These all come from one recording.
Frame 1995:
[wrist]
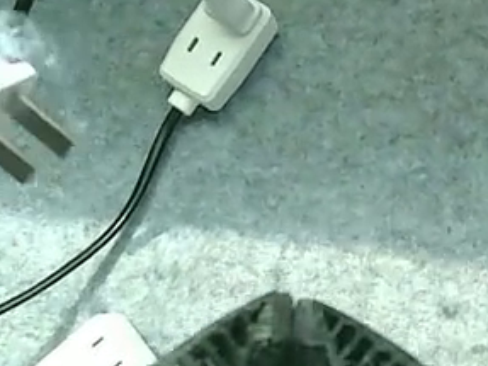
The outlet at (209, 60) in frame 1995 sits 32.7 cm from the camera.
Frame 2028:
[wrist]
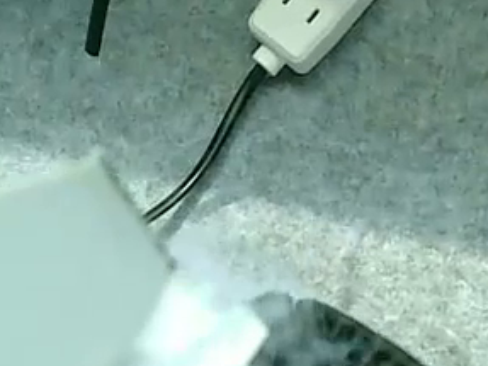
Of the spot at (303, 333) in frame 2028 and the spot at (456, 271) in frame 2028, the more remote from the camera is the spot at (456, 271) in frame 2028.
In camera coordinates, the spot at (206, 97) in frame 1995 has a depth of 32.6 cm.
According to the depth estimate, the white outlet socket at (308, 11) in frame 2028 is 28.7 cm from the camera.
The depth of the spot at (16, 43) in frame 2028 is 32.4 cm.
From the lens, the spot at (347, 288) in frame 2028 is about 28.1 cm away.
